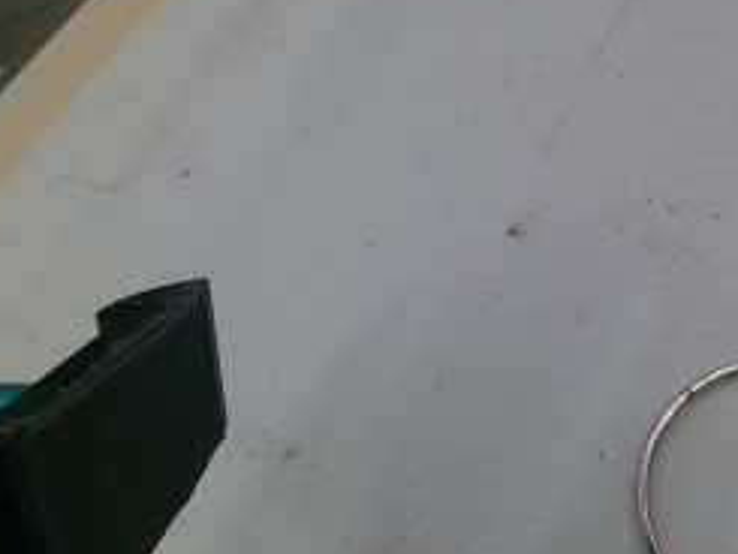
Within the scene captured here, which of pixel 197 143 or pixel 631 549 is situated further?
pixel 197 143

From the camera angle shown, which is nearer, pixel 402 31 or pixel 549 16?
pixel 549 16

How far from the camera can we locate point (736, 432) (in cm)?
19.1

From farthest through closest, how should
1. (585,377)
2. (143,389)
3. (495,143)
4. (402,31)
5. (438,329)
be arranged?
1. (402,31)
2. (495,143)
3. (438,329)
4. (585,377)
5. (143,389)

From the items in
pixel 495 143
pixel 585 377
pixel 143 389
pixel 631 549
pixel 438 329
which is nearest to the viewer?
pixel 143 389

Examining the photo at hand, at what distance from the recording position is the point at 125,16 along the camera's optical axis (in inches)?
15.41

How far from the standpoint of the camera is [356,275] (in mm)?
261

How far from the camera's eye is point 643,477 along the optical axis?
19.3 cm

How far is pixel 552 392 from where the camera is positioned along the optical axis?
215mm

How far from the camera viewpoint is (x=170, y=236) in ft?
0.981

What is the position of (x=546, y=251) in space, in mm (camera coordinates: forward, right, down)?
(239, 67, -10)

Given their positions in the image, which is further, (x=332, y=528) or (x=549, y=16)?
(x=549, y=16)

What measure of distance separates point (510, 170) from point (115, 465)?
8.65 inches

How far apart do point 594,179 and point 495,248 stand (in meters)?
0.049

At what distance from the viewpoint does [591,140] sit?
0.837 ft

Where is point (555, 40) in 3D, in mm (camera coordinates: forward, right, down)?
(284, 84, -107)

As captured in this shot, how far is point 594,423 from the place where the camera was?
207 mm

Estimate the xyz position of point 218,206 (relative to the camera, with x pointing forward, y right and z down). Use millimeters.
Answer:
(298, -64, -31)

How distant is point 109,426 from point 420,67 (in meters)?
0.263

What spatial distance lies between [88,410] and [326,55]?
11.23 inches

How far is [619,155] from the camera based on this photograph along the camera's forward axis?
0.814ft

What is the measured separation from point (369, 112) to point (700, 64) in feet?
0.474
